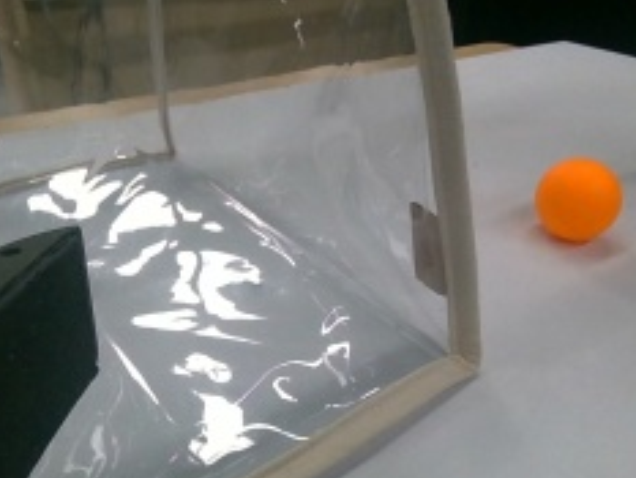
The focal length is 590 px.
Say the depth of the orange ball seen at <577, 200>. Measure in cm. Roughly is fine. around 28 centimetres
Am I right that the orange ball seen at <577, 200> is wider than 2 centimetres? yep
